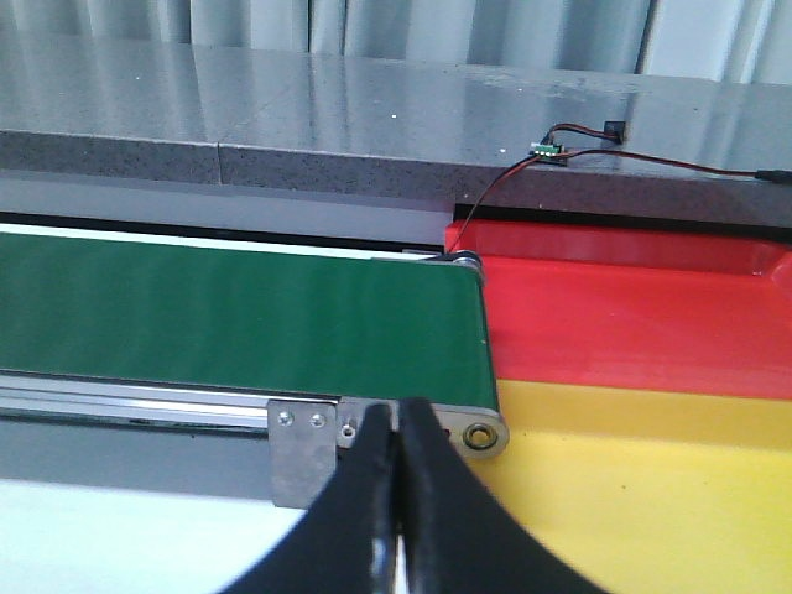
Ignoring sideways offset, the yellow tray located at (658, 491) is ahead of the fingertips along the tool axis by 17.7 centimetres.
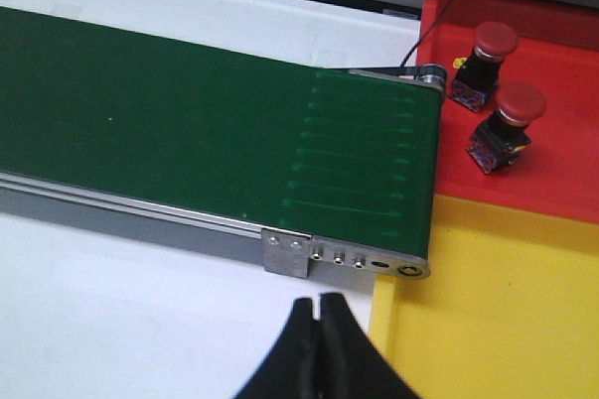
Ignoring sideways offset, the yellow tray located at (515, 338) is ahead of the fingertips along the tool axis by 20.5 centimetres.
